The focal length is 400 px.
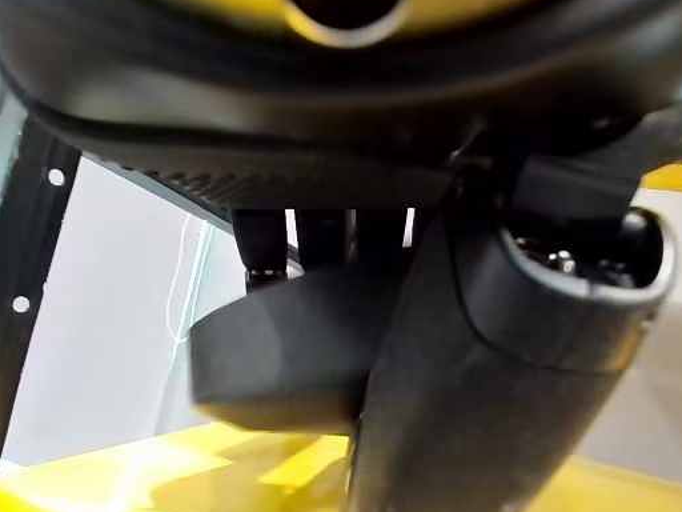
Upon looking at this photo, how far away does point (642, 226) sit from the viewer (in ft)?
0.210

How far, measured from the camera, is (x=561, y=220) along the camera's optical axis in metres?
0.063

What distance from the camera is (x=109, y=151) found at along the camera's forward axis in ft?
0.209

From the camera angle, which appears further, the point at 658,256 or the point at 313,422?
the point at 313,422

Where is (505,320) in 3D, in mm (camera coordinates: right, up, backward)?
(25, -10, -60)

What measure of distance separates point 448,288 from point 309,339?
1.57 inches

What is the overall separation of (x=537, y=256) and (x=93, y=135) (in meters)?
0.068

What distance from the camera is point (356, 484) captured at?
0.089 metres

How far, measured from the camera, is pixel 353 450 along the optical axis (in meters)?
0.090

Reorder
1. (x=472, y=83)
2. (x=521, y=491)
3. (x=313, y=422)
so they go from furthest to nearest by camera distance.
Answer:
(x=313, y=422) > (x=521, y=491) > (x=472, y=83)

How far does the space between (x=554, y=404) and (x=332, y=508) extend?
5.76 inches

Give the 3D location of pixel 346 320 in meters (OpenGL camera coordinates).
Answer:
(0.001, -0.015, -0.090)

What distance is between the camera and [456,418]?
0.229ft

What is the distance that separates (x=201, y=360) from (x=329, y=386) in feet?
0.136

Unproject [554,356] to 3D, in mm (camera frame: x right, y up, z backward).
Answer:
(32, -15, -59)

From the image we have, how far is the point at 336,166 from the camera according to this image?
65mm

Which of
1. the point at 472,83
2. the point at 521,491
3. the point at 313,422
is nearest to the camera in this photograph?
the point at 472,83

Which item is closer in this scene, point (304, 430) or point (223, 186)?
point (223, 186)

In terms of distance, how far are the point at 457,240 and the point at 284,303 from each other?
0.051m

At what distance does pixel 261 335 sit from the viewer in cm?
10.1

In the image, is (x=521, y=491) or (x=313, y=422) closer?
(x=521, y=491)

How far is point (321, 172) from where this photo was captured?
2.62 inches
